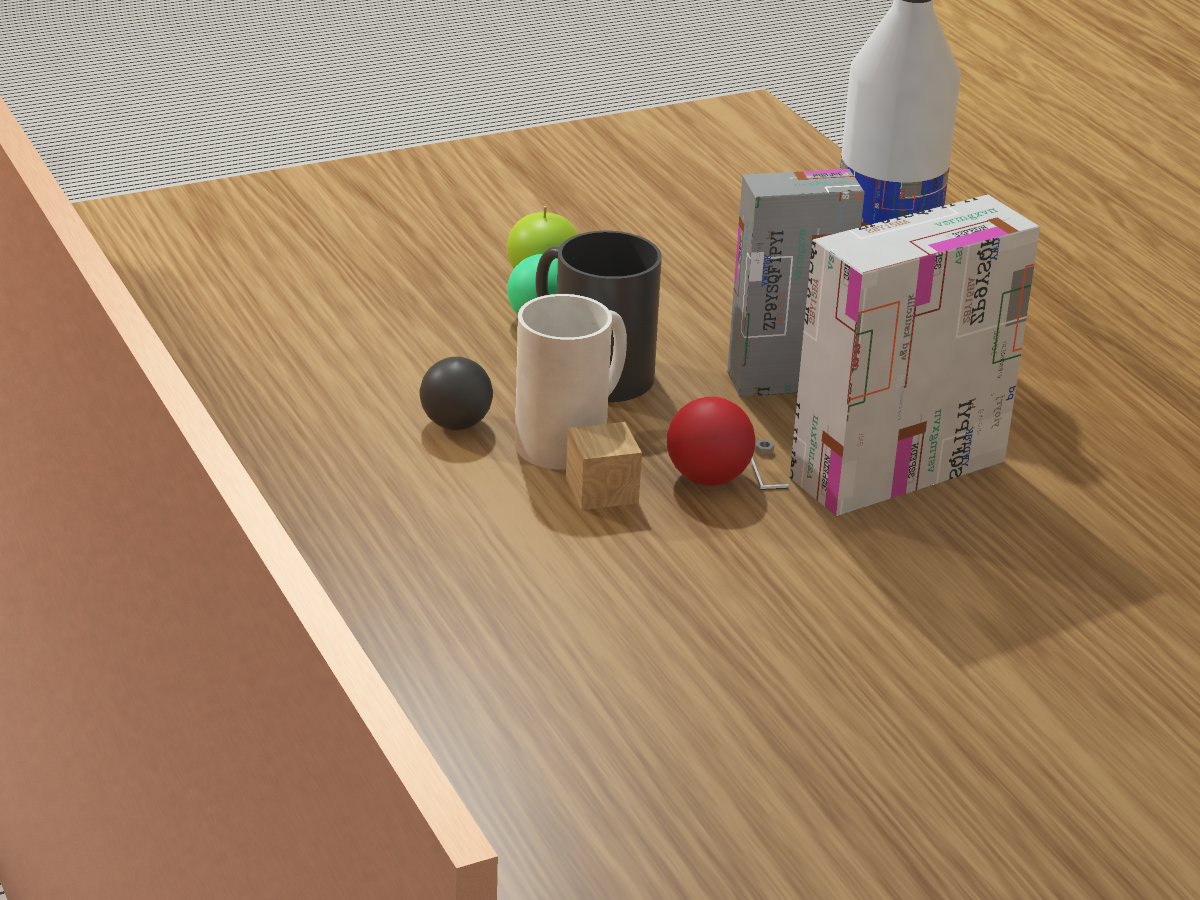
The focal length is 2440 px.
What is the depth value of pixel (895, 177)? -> Approximately 1.94 m.
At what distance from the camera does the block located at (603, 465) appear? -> Approximately 1.79 m.
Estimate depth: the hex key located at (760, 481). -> Approximately 1.84 m.
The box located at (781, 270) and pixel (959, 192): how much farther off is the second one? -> Approximately 0.61 m.
